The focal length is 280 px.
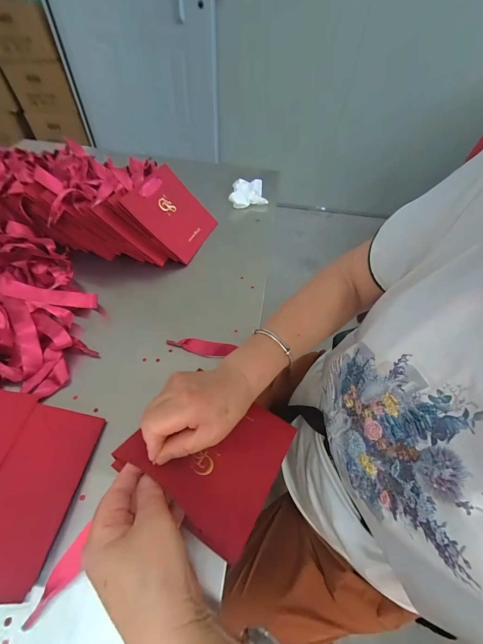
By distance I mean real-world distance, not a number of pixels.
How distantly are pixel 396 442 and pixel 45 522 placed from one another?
322 mm

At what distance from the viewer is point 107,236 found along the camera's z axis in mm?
464

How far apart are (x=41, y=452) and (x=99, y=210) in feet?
1.128

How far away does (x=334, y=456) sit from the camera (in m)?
0.306

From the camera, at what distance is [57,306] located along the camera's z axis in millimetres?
373

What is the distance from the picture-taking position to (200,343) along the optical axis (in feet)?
1.216

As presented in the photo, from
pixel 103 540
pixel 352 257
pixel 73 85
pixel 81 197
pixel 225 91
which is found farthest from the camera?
pixel 73 85

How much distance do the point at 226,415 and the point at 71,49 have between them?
76.10 inches

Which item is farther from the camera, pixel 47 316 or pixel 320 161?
pixel 320 161

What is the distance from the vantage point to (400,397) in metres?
0.228

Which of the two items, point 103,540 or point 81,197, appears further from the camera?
point 81,197

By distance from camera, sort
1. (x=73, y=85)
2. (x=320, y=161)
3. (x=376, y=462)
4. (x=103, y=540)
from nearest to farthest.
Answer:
(x=103, y=540), (x=376, y=462), (x=320, y=161), (x=73, y=85)

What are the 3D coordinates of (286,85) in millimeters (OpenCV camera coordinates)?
(70, -368, 432)

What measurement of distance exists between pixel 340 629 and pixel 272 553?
115 millimetres

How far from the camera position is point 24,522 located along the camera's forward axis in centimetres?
25.0

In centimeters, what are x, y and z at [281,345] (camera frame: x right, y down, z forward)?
(4.5, 2.6, 31.1)

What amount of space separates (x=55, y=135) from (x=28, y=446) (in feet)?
7.738

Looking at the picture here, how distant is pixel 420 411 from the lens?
217mm

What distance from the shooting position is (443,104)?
0.694 meters

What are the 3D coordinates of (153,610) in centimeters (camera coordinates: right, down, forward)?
(-5.2, 17.1, 16.5)

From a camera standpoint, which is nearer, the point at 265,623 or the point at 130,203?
the point at 265,623

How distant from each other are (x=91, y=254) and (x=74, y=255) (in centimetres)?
3.2

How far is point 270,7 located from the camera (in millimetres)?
248
